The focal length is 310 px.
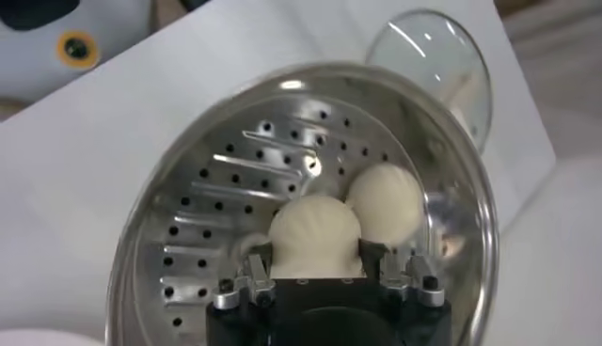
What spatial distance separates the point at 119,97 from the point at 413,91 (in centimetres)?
30.8

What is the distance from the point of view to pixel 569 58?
1.000 meters

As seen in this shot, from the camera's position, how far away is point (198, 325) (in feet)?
0.826

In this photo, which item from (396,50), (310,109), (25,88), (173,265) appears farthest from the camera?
(25,88)

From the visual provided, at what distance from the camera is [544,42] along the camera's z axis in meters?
1.144

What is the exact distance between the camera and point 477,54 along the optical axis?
56.1 cm

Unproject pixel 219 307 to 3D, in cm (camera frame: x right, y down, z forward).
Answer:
(-3.9, 6.0, 14.3)

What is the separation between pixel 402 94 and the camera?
25.7cm

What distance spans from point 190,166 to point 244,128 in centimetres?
5.2

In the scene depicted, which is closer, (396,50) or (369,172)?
(369,172)

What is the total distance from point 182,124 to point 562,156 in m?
0.788

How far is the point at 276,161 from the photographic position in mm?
264

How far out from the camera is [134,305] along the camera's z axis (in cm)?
20.5

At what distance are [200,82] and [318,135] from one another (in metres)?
0.186

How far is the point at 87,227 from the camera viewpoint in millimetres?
332

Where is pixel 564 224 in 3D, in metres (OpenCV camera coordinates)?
(0.468, 0.081, 0.548)

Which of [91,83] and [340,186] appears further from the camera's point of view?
[91,83]

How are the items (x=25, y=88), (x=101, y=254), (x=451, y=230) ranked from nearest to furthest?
(x=451, y=230) < (x=101, y=254) < (x=25, y=88)

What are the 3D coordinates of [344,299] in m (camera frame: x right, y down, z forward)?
(0.020, 0.058, 0.150)

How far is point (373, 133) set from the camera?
30.0 centimetres

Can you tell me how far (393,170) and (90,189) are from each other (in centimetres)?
31.7

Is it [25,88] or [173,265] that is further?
[25,88]

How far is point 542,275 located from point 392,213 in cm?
41.0
